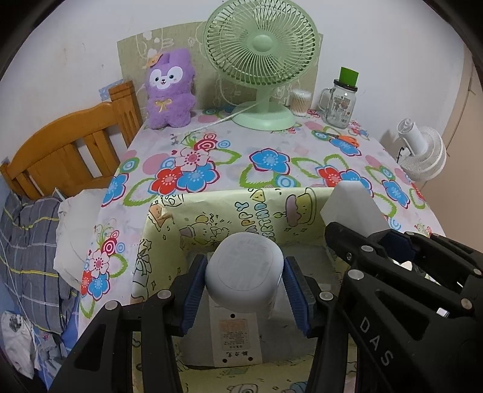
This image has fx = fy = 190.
What is the camera-relative position of the purple plush toy, in inches, with the axes x right, y down, z forward? Answer: -7.0, -12.7, 13.2
Please state where the white cube-shaped adapter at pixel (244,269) is relative to the camera as three numbers (x, y, z) in inches, using axes x right, y down, z forward. Answer: 0.0, 1.3, 4.0
